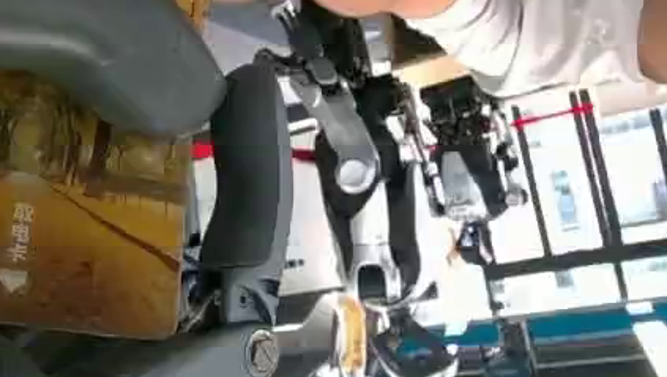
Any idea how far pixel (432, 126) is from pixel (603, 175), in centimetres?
401.7 centimetres.
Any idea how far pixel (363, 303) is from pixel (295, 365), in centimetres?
617.7 centimetres.
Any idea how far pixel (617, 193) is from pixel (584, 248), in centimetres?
68.3 centimetres.
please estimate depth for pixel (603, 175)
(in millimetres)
7871 millimetres.
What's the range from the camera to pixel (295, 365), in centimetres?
770.8 centimetres.
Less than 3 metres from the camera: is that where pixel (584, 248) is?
No.
